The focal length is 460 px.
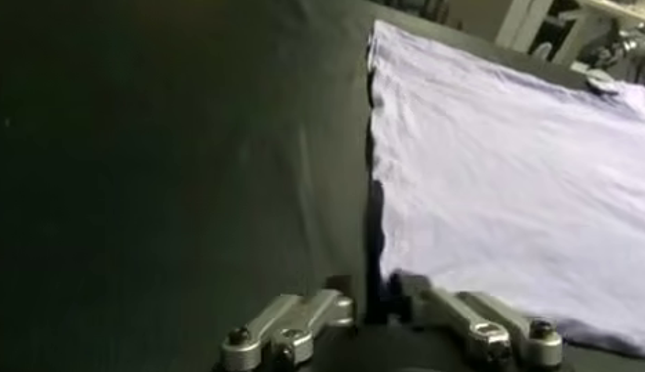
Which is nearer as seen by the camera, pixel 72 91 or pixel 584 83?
pixel 72 91

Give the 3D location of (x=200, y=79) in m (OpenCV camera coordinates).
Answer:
(-0.090, -0.080, 0.347)

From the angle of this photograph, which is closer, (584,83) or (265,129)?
(265,129)

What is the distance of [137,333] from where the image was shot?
0.183 metres

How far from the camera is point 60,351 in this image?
172 millimetres

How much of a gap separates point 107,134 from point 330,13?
34.5 cm

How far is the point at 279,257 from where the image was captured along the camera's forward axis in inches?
9.04

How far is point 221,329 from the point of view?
0.193 metres

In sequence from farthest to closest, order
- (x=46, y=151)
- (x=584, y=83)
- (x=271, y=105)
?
(x=584, y=83)
(x=271, y=105)
(x=46, y=151)

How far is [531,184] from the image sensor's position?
345mm

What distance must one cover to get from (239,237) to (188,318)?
2.05 inches

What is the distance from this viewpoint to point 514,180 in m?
0.344

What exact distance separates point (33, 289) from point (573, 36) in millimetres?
1676

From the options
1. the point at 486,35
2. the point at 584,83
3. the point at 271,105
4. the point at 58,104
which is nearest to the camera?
the point at 58,104

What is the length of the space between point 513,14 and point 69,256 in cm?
133.7

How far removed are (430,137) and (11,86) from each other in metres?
0.284

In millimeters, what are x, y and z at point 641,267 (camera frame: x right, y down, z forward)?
(220, 56, 295)

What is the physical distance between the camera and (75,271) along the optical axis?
0.197 meters

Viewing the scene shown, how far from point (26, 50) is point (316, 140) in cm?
20.4

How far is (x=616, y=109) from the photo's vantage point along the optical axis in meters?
0.531

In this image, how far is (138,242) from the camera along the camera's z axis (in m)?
0.217

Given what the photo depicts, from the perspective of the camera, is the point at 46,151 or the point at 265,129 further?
the point at 265,129

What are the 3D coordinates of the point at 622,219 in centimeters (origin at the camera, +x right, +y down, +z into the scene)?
(23.6, 2.6, 33.8)
